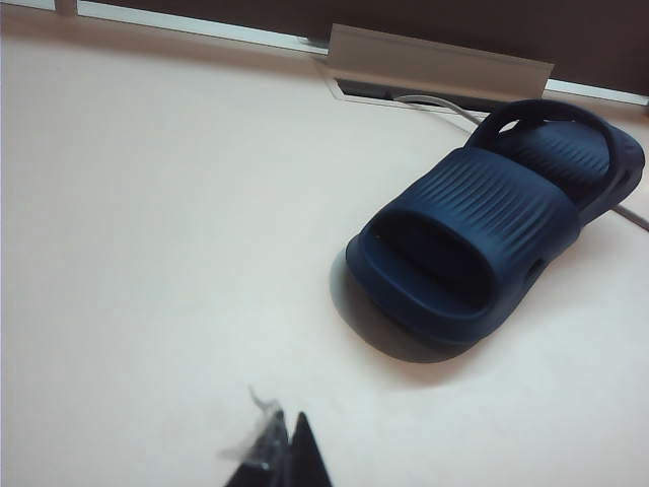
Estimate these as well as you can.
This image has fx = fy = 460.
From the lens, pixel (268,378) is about 23 centimeters away.
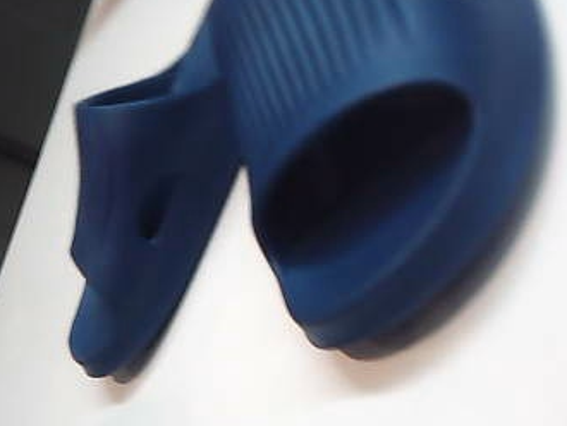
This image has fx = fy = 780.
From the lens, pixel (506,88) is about 23 centimeters away.
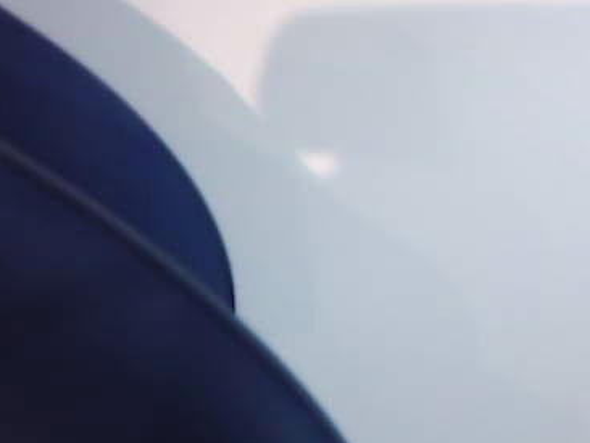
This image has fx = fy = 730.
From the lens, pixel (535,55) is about 16 centimeters away.
